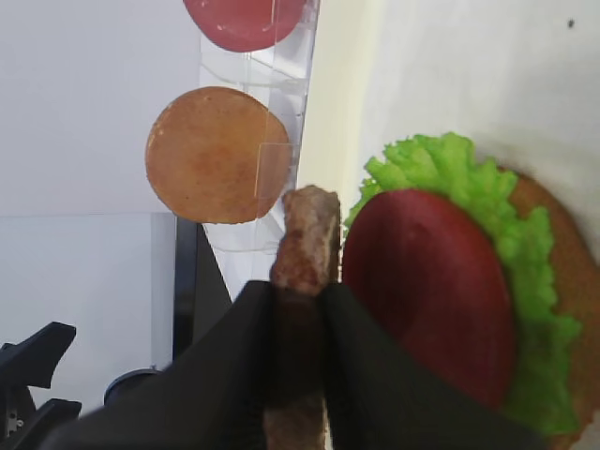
How far off is the spot at pixel (127, 48) from whoever took this picture (millimetres)? Digits only.
658
Is a tomato slice visible? True or false?
True
